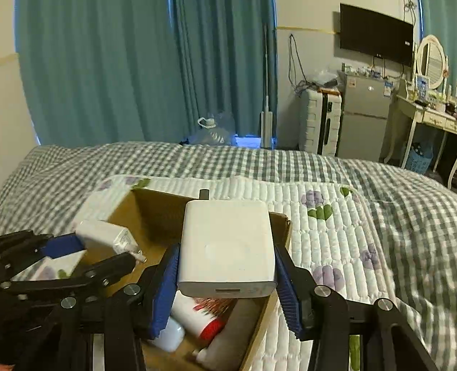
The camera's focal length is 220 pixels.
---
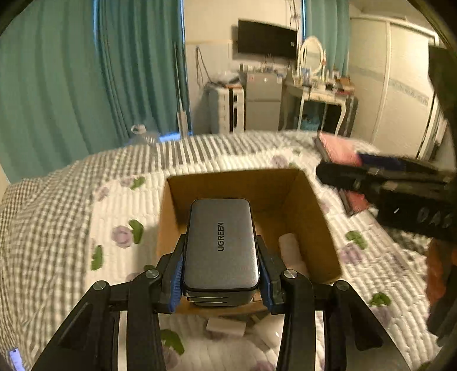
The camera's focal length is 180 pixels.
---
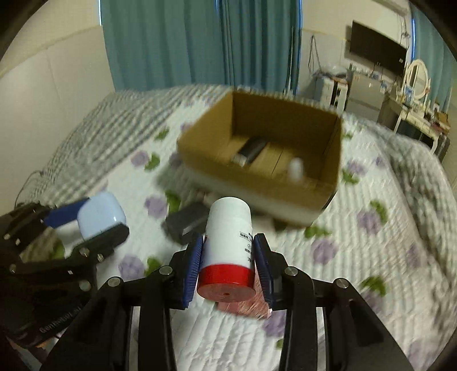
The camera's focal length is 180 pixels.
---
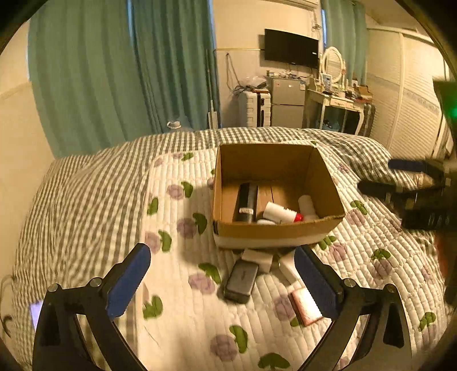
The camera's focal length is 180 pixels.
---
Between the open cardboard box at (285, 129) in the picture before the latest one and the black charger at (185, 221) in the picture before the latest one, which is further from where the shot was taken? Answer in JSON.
{"result": "open cardboard box"}
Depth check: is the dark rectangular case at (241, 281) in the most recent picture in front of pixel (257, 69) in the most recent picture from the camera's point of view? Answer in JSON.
{"result": true}
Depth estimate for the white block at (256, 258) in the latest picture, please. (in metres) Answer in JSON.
{"result_m": 0.28}
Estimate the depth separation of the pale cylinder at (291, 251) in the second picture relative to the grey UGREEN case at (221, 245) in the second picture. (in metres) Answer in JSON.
{"result_m": 0.18}
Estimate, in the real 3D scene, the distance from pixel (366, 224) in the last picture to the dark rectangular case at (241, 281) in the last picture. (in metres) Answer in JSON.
{"result_m": 0.30}
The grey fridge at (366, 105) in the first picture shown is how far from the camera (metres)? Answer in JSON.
{"result_m": 1.38}
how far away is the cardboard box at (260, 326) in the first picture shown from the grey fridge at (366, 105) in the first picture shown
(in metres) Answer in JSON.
{"result_m": 1.76}
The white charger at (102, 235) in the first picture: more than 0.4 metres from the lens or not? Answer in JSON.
{"result": false}
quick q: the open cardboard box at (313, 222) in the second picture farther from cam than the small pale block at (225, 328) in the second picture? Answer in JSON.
{"result": true}
